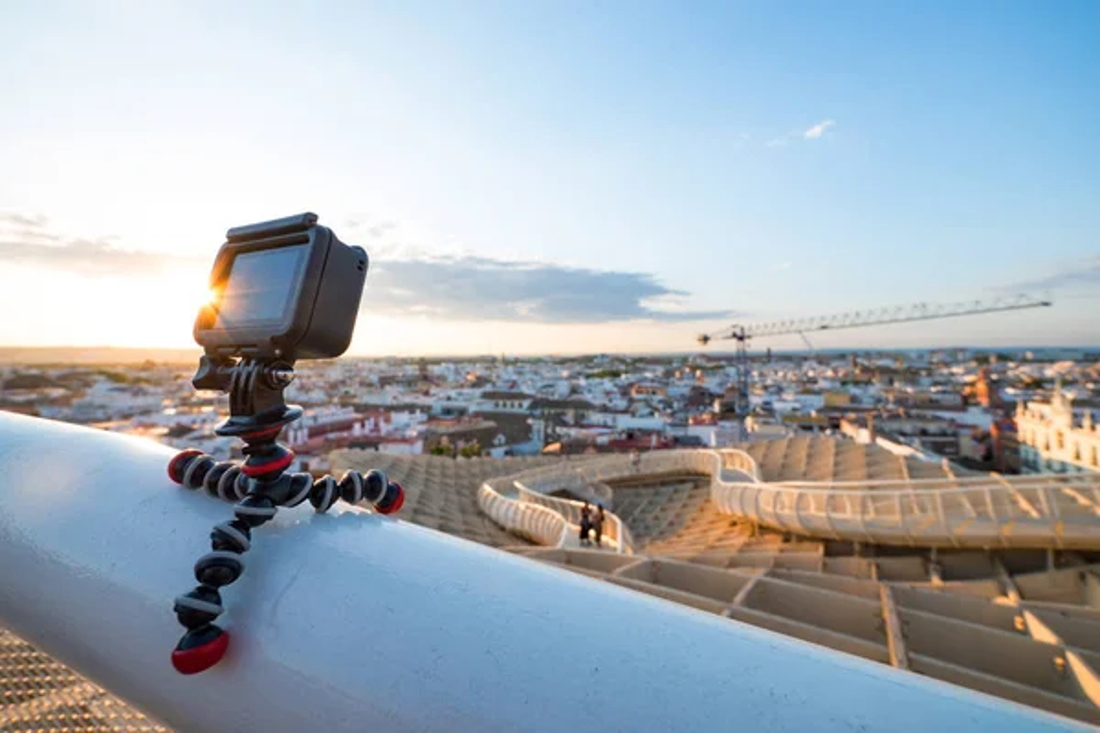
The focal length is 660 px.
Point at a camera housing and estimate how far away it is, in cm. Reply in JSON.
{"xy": [283, 292], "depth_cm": 26.3}
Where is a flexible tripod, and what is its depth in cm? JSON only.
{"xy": [250, 492], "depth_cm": 27.4}
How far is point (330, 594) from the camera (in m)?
0.23
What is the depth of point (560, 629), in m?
0.21
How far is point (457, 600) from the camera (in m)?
0.22
